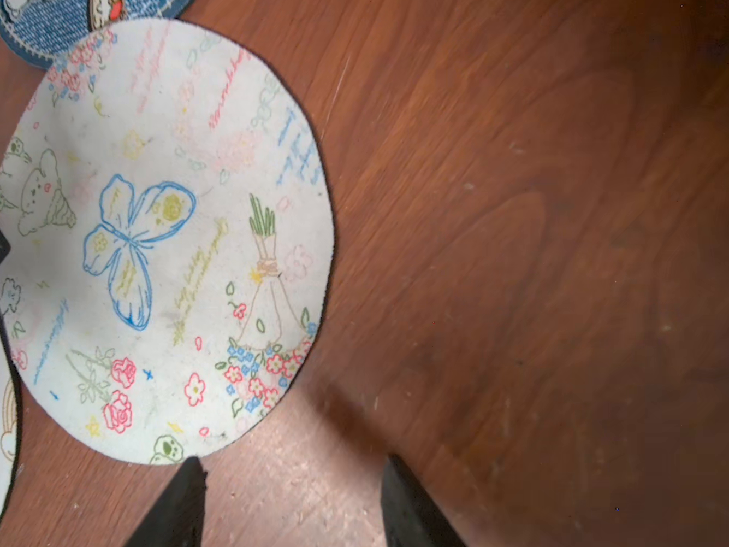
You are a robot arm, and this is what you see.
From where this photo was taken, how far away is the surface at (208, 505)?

13.0 cm

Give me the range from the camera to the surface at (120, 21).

14.0 cm

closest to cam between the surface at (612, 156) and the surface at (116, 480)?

the surface at (612, 156)

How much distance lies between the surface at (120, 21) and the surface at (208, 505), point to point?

18.8 cm

